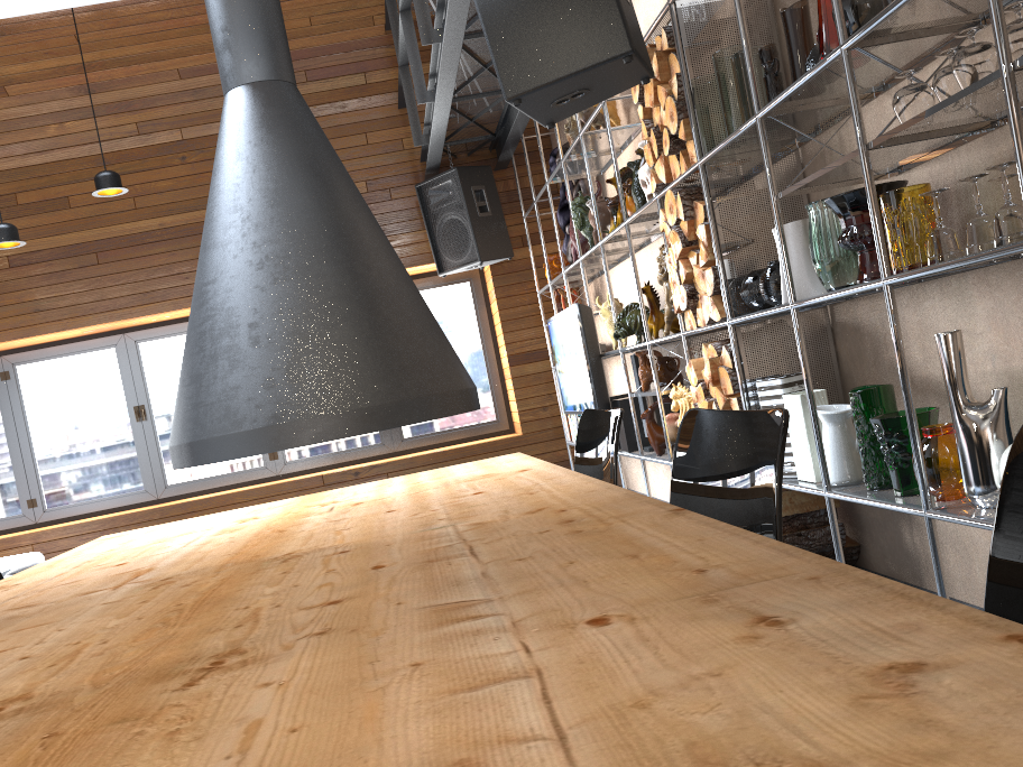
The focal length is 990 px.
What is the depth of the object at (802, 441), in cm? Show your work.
Endpoints: (804, 391), (817, 482)
True size ≈ 30.2 cm
Size in pixels = sqrt((817 - 804)^2 + (482 - 391)^2) = 92 px
Distance from the camera = focal length * true size / size in pixels = 990 * 30.2 / 92 = 325.0 cm
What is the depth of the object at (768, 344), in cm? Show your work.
Endpoints: (741, 353), (795, 342)
True size ≈ 20.0 cm
Size in pixels = sqrt((795 - 741)^2 + (353 - 342)^2) = 55 px
Distance from the camera = focal length * true size / size in pixels = 990 * 20.0 / 55 = 360.0 cm
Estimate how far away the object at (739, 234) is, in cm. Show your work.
Endpoints: (698, 227), (776, 245)
True size ≈ 29.0 cm
Size in pixels = sqrt((776 - 698)^2 + (245 - 227)^2) = 80 px
Distance from the camera = focal length * true size / size in pixels = 990 * 29.0 / 80 = 358.9 cm
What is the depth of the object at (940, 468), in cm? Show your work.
Endpoints: (935, 424), (948, 501)
True size ≈ 19.8 cm
Size in pixels = sqrt((948 - 935)^2 + (501 - 424)^2) = 78 px
Distance from the camera = focal length * true size / size in pixels = 990 * 19.8 / 78 = 251.3 cm
